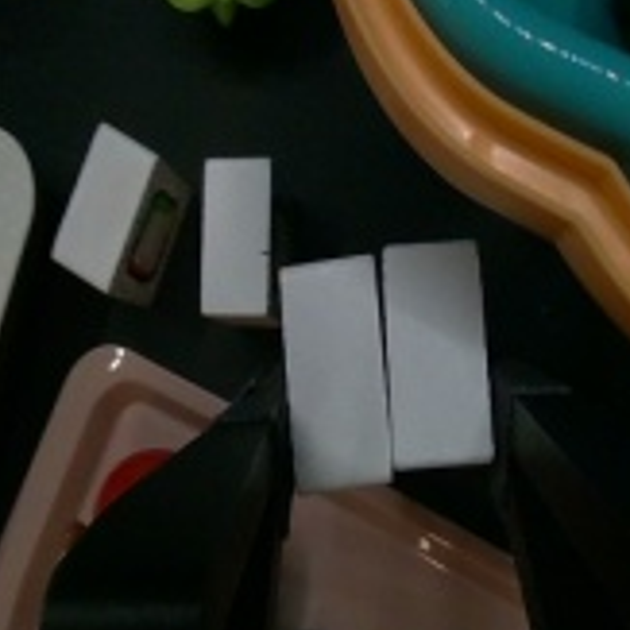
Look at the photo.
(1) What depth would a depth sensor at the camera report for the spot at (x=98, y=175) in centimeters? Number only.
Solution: 22.7
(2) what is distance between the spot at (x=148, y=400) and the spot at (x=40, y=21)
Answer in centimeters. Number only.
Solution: 14.2
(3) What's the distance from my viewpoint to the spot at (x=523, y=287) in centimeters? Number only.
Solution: 22.6
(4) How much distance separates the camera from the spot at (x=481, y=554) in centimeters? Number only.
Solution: 20.7
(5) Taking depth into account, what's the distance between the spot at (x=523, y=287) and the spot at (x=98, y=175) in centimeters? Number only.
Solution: 16.1
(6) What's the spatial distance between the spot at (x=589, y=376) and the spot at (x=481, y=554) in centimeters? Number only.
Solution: 6.4
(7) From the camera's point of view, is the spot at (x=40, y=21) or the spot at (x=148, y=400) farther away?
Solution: spot at (x=40, y=21)
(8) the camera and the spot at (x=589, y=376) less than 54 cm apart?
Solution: yes
